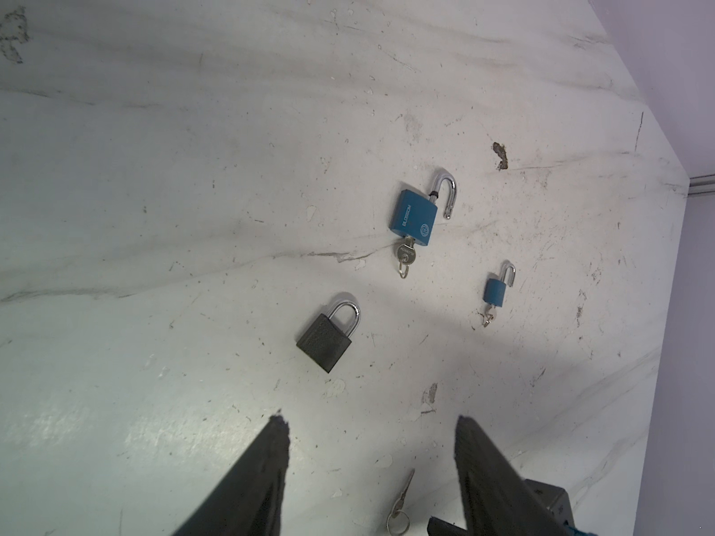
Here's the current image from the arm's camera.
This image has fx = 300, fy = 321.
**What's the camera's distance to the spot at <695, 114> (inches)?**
19.5

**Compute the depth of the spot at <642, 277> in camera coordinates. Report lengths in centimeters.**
51.2

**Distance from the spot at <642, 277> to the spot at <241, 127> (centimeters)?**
67.6

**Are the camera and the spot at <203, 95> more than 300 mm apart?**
nope

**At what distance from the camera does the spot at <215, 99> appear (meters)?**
0.195

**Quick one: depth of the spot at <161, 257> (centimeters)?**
18.6

